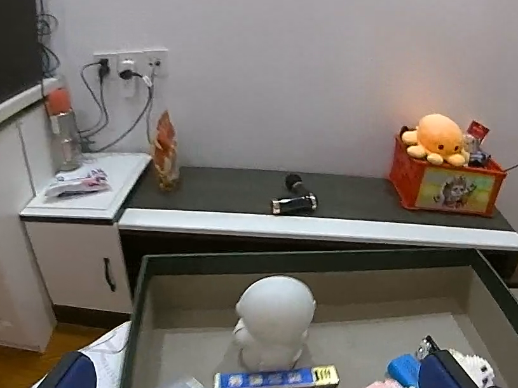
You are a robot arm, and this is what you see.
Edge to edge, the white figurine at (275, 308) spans 4 centimeters.
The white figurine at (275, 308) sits 23 centimeters from the camera.
